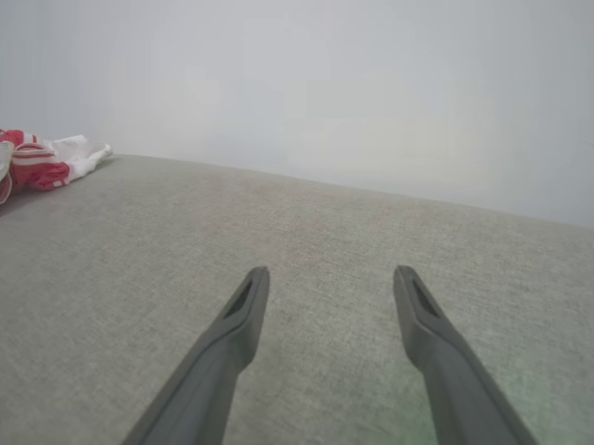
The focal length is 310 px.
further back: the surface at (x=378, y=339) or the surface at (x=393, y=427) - The surface at (x=378, y=339).
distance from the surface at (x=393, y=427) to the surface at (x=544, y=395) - 6.7 cm.
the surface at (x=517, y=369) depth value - 12.9 cm.
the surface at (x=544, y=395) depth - 11.8 cm.
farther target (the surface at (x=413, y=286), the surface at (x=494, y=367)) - The surface at (x=494, y=367).
